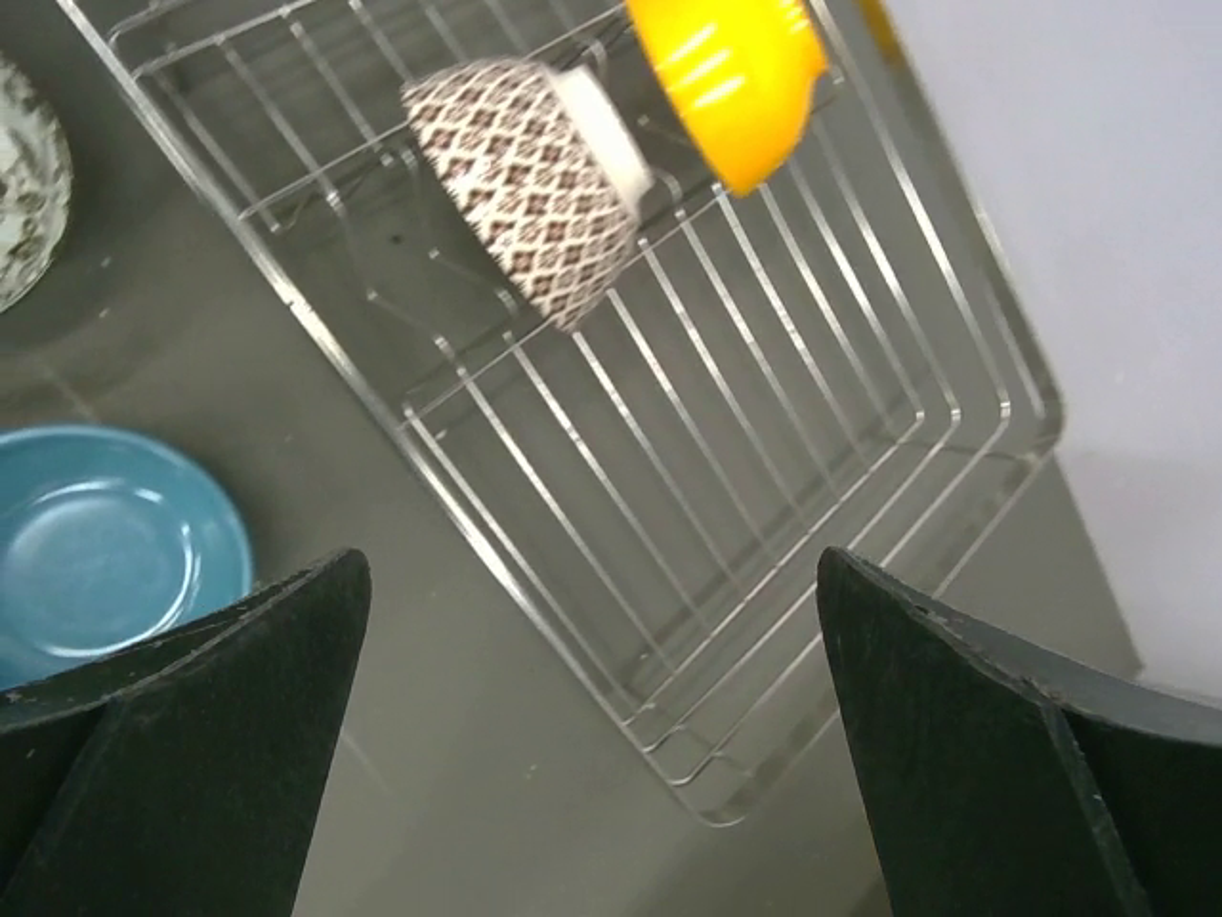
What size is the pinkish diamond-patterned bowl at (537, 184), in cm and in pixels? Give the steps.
True size ≈ 9.4 cm
Edge pixels: (472, 62), (616, 278)
Size in pixels = √((616 − 472)² + (278 − 62)²) = 260 px
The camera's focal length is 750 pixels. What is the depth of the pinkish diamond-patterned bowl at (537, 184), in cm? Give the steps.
Depth = focal length × true size ÷ size in pixels = 750 × 9.4 ÷ 260 = 27.1 cm
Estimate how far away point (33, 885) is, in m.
0.064
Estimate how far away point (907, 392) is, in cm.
51.4
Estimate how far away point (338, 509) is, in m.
0.347
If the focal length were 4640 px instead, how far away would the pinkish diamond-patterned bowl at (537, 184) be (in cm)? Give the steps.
Depth = focal length × true size ÷ size in pixels = 4640 × 9.4 ÷ 260 = 167.8 cm
